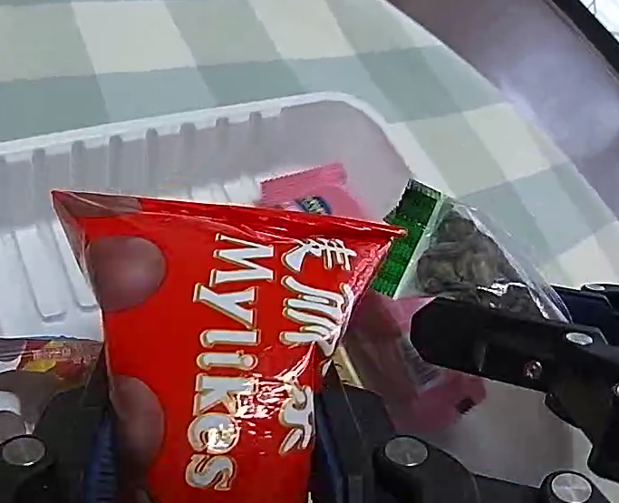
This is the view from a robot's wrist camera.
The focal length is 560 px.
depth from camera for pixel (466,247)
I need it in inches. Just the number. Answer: 6
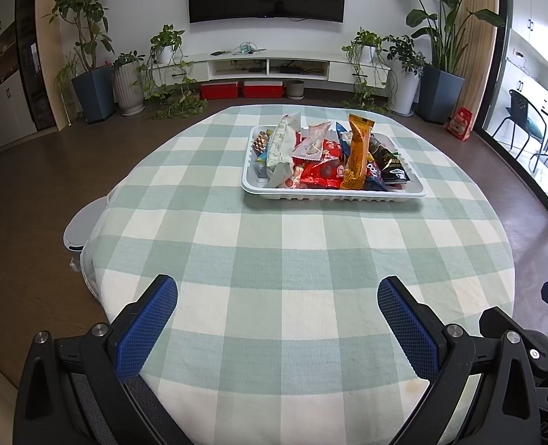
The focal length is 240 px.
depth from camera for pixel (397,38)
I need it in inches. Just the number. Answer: 58
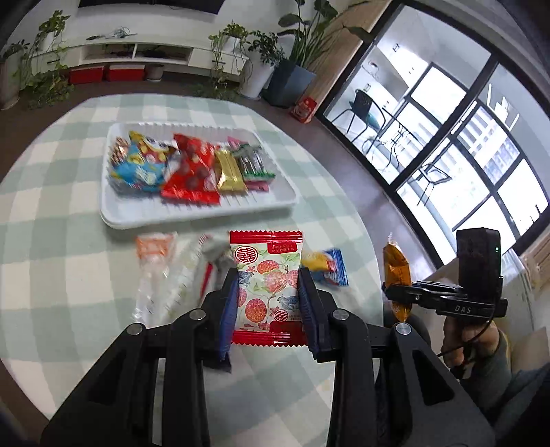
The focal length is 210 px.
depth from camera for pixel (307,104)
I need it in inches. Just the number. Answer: 79
